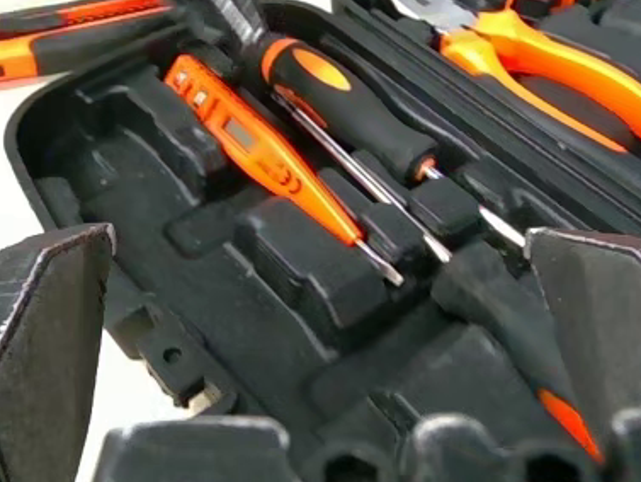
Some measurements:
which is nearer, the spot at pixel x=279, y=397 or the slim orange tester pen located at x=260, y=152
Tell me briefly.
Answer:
I'd say the spot at pixel x=279, y=397.
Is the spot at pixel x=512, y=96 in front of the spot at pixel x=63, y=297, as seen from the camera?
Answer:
No
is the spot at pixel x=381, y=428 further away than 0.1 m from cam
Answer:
Yes
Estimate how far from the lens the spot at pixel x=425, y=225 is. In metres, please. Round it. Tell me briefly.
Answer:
Its depth is about 0.22 m.
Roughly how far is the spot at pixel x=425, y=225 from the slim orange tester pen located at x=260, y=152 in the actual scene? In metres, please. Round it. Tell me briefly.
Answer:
roughly 0.06 m
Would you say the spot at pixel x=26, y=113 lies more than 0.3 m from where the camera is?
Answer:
No
